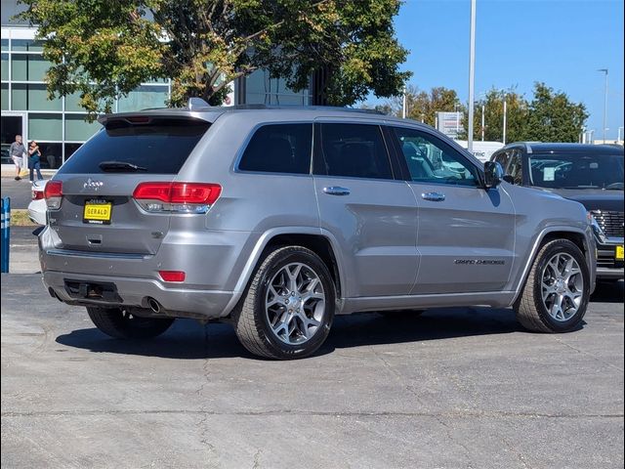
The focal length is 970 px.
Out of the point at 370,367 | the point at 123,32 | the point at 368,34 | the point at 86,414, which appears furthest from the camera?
the point at 368,34

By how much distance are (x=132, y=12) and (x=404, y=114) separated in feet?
113

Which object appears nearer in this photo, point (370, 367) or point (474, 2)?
point (370, 367)

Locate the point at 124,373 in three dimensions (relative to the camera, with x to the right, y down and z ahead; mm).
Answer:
(-1294, 958, 6648)

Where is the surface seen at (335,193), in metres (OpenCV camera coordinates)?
(0.17, -0.31, 7.30)

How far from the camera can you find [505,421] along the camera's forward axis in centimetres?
564

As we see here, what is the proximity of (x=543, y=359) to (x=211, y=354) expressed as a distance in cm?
257

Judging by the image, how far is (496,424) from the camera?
18.3 feet

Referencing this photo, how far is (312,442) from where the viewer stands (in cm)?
514

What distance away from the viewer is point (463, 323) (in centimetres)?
937

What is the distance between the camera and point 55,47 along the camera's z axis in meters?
20.5

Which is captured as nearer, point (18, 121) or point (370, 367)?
point (370, 367)

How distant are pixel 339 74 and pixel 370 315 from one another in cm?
1588

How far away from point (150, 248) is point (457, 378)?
231 cm

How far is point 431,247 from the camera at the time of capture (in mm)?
7828

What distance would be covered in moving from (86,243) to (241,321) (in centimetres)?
127

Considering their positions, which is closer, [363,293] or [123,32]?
[363,293]

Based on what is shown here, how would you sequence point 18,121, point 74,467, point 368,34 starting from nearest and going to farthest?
point 74,467 → point 368,34 → point 18,121

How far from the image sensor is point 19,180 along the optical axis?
1430 inches

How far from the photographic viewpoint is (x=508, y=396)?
6223 mm

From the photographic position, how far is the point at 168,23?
20.9 m

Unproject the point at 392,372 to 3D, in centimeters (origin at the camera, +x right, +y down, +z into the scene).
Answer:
(57, 98, 687)

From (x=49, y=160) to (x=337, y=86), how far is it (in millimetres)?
18592
